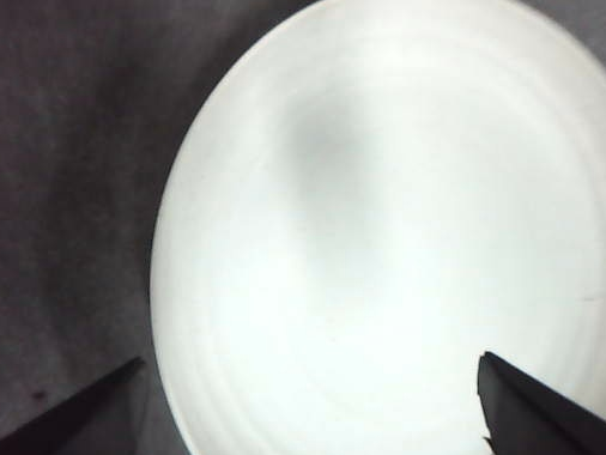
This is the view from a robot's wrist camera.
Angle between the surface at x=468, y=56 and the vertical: 55°
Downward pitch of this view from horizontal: 72°
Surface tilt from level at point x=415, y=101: 4°
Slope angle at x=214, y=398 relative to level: 37°
